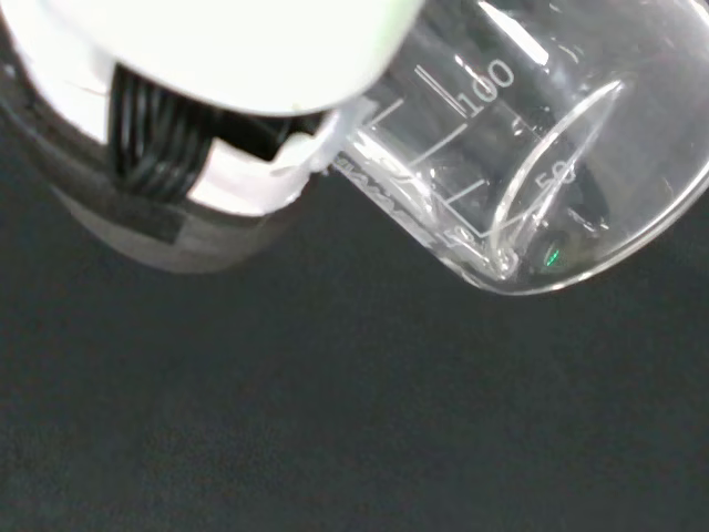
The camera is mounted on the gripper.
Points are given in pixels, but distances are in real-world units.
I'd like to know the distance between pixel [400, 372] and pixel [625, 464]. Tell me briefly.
They're about 10.2 cm apart.
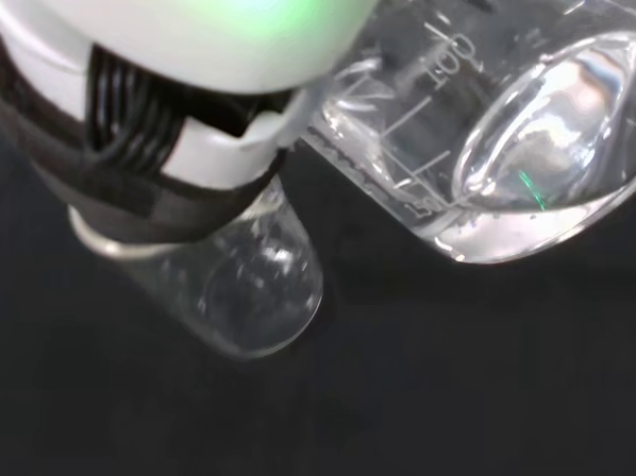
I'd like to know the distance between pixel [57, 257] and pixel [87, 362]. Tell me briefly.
They're about 6.9 cm apart.
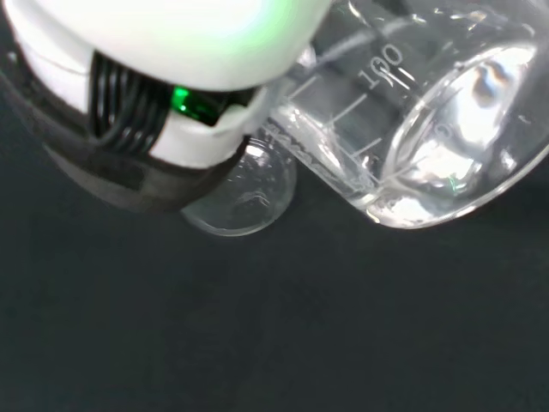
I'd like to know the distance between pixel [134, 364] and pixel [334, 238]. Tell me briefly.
They're about 11.1 cm apart.
